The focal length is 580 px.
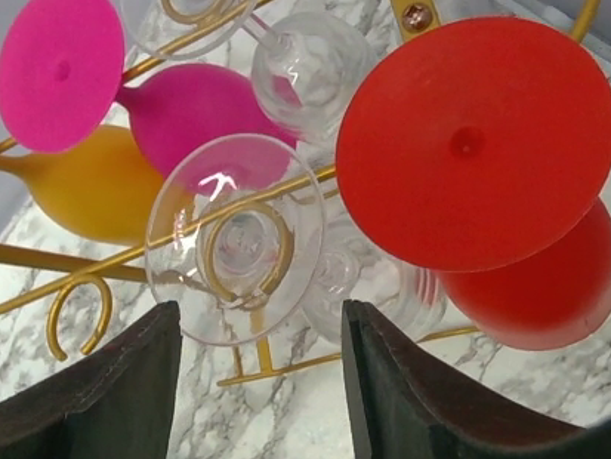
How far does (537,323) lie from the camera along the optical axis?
241 mm

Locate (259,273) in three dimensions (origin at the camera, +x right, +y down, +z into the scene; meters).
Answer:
(-0.015, 0.014, 0.183)

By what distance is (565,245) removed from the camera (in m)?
0.22

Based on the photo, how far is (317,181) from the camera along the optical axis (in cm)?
18.1

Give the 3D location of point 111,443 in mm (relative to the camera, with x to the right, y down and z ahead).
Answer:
(-31, 34, 90)

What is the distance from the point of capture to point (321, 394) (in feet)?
1.75

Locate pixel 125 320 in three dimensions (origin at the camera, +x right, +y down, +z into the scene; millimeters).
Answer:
(-202, 102, 639)

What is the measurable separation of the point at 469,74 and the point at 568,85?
2.6 cm

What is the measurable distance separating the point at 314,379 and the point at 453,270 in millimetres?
409

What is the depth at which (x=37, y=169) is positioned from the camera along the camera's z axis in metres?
0.33

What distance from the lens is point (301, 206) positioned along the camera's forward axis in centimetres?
18.3

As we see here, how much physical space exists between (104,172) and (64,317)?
1.297 feet

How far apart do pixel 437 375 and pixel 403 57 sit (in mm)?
110

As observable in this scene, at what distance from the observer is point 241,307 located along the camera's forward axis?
18.4cm

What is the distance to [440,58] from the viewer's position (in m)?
0.17

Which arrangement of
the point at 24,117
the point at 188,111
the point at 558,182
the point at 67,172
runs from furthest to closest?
the point at 67,172, the point at 188,111, the point at 24,117, the point at 558,182

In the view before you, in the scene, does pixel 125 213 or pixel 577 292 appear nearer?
pixel 577 292

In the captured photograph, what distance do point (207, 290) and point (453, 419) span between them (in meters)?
0.13

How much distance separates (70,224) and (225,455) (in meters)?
0.32

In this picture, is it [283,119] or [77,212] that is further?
[77,212]

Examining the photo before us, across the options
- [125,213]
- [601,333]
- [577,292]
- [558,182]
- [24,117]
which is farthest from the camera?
[601,333]

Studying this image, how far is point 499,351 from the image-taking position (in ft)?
1.56

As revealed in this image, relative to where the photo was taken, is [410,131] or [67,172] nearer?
[410,131]
